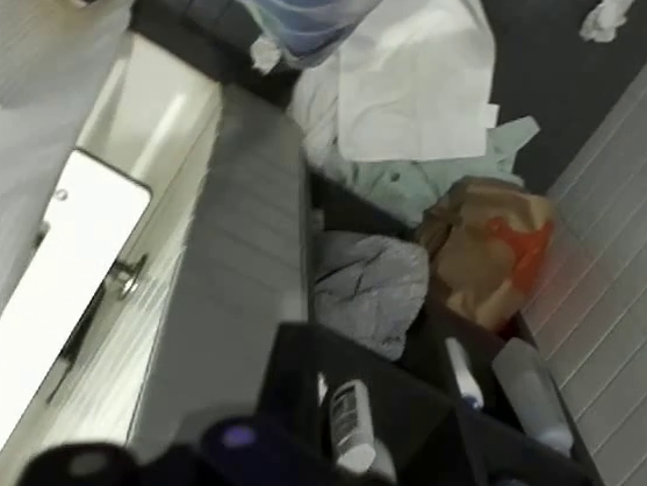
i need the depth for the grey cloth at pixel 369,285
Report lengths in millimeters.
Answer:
1137 mm
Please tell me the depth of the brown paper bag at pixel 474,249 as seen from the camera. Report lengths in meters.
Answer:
1.333 m
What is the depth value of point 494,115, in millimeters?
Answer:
1498 mm
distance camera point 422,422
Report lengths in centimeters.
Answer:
97.8 cm
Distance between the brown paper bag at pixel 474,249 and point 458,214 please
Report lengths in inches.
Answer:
2.6 in
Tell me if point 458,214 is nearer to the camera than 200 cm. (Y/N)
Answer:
Y
